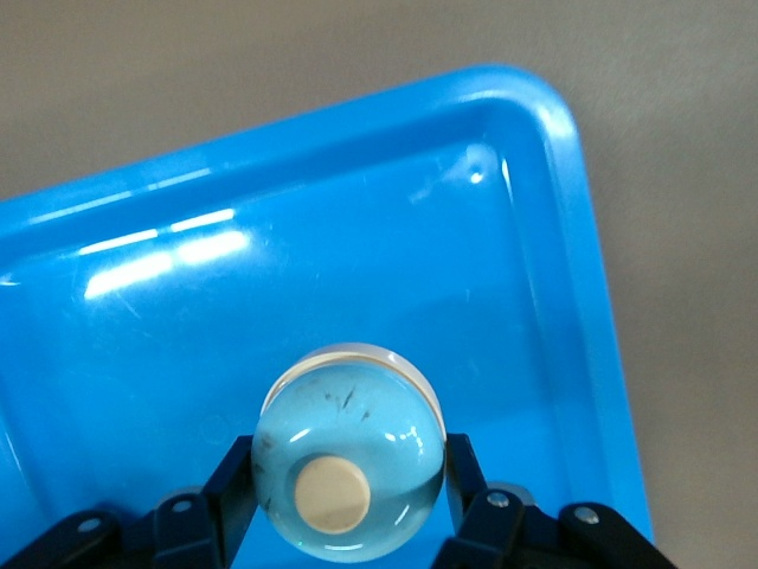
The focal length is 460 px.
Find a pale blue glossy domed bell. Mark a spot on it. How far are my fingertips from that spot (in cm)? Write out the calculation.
Where the fingertips would meet: pixel (351, 453), depth ≈ 16.4 cm
Pale blue glossy domed bell: pixel (352, 468), depth ≈ 11.6 cm
Forward = object depth - fingertip depth = 11.6 - 16.4 = -4.8 cm
Right of the fingertips ≈ 0.3 cm
Down from the fingertips ≈ -1.4 cm
Straight-line distance = √(forward² + right² + down²) = √((-4.8)² + 0.3² + (-1.4)²) = 5.0 cm
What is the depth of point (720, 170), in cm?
20.4
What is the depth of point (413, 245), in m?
0.21
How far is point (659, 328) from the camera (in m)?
0.22
